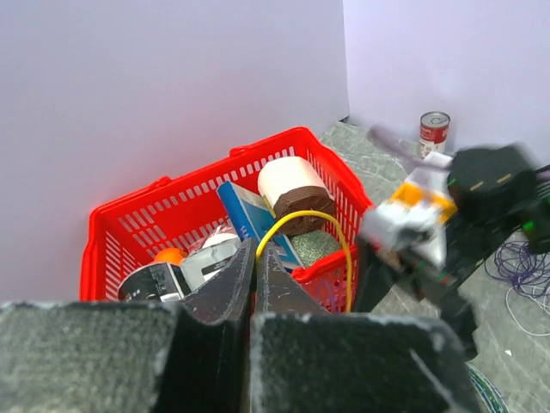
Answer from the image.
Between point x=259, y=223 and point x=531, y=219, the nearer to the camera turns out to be point x=531, y=219.
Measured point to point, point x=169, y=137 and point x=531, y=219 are 60 cm apart.
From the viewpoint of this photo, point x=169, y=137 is 67 cm away.
